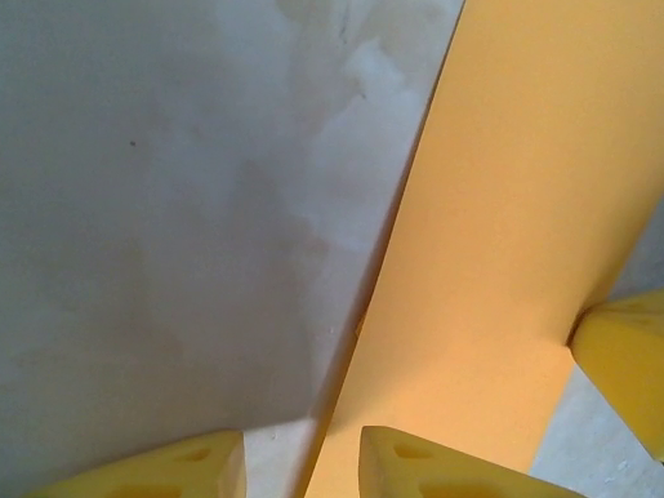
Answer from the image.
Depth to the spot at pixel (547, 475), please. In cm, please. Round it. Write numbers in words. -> Nineteen centimetres.
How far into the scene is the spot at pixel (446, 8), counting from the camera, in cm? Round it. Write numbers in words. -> Eight centimetres.
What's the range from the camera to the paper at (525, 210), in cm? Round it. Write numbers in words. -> Twelve centimetres.
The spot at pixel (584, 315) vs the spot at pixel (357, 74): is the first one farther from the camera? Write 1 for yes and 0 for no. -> 1
